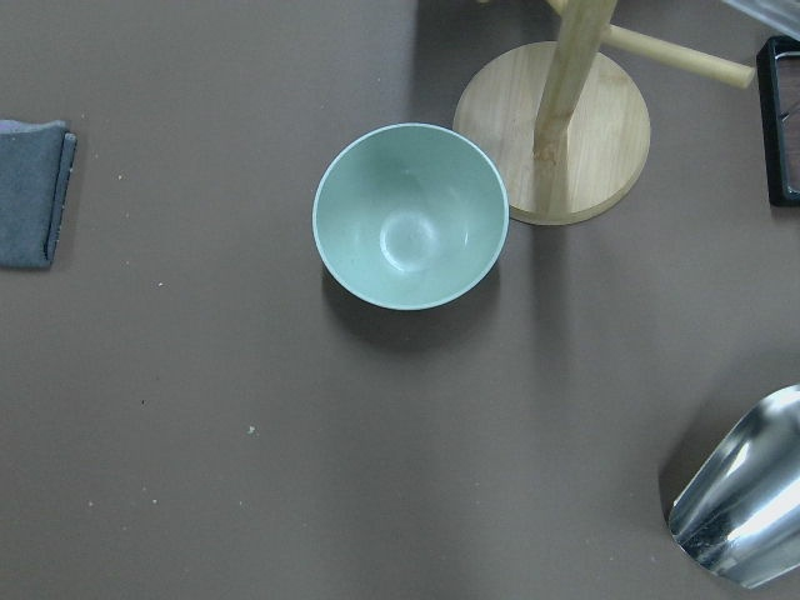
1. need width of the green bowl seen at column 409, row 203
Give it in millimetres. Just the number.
134
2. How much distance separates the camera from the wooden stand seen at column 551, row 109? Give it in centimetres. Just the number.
40.0
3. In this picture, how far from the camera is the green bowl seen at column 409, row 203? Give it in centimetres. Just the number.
44.5
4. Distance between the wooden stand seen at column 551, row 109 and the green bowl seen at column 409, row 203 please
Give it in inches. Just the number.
4.8
